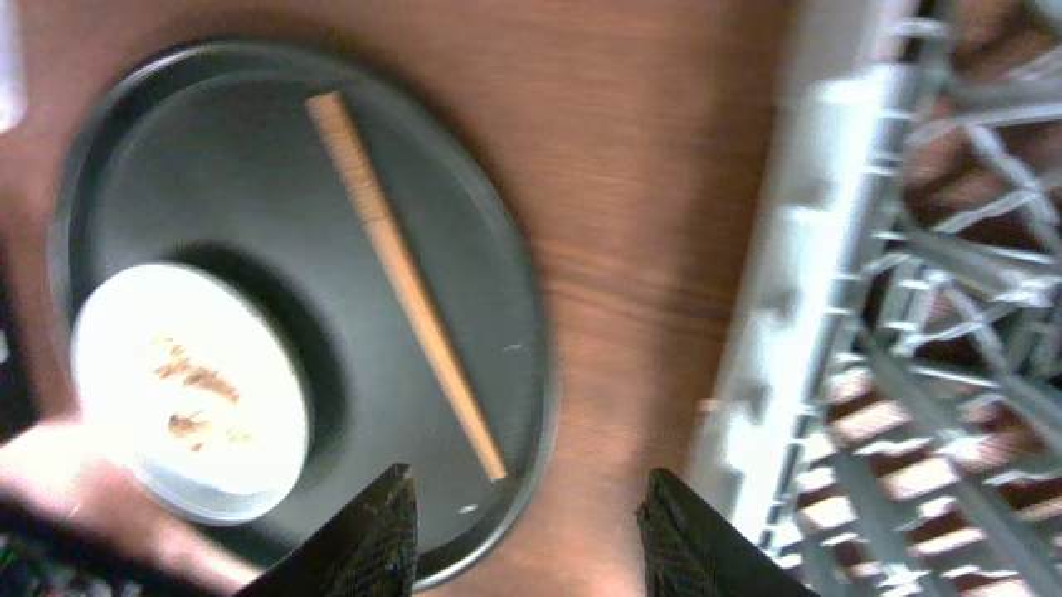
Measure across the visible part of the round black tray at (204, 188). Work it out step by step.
Actual span: about 35.2 cm
Opposite edges: (147, 62), (481, 557)
Span in pixels = sqrt((481 - 147)^2 + (557 - 62)^2) = 597 px
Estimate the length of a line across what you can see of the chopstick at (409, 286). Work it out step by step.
Actual span: about 24.3 cm
Opposite edges: (321, 95), (497, 478)
Span in pixels = sqrt((497 - 321)^2 + (478 - 95)^2) = 422 px
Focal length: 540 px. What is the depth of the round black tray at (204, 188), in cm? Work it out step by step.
Depth = focal length * actual span / span in pixels = 540 * 35.2 / 597 = 31.8 cm
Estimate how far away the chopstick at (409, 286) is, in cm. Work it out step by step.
Depth = focal length * actual span / span in pixels = 540 * 24.3 / 422 = 31.1 cm
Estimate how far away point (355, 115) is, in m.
0.29
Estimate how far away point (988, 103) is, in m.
0.19
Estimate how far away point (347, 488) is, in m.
0.37
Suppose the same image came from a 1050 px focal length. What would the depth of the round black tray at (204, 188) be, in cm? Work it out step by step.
Depth = focal length * actual span / span in pixels = 1050 * 35.2 / 597 = 61.9 cm
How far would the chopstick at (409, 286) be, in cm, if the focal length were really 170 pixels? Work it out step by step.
Depth = focal length * actual span / span in pixels = 170 * 24.3 / 422 = 9.8 cm
